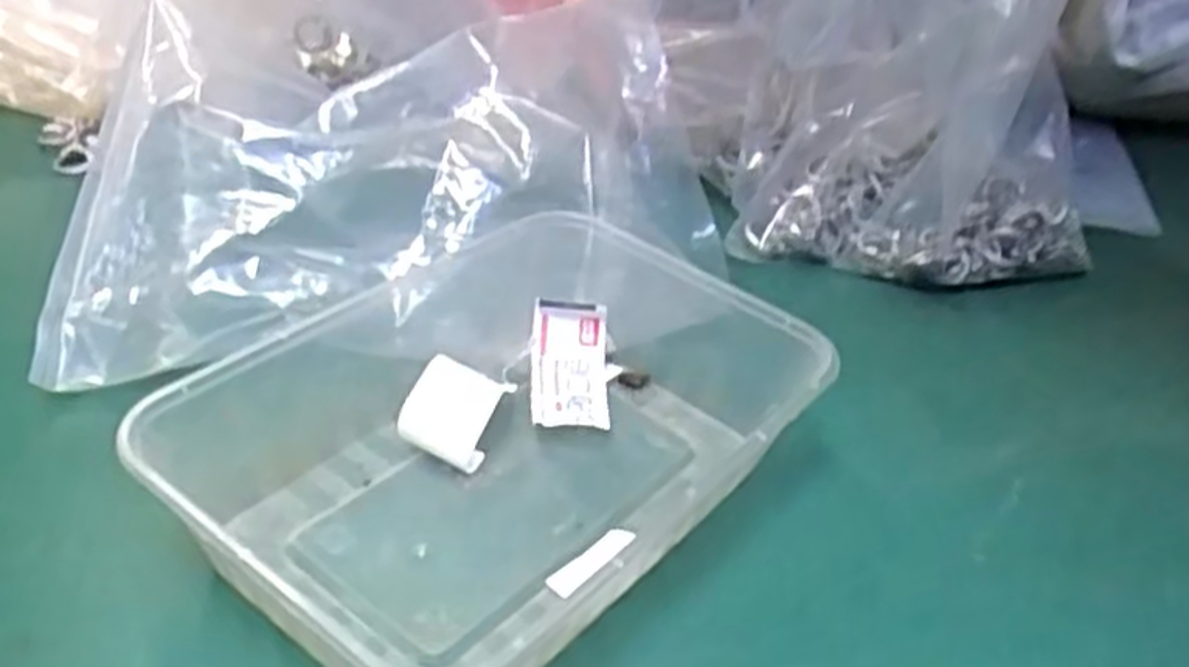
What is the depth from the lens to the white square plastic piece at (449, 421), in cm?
38.7
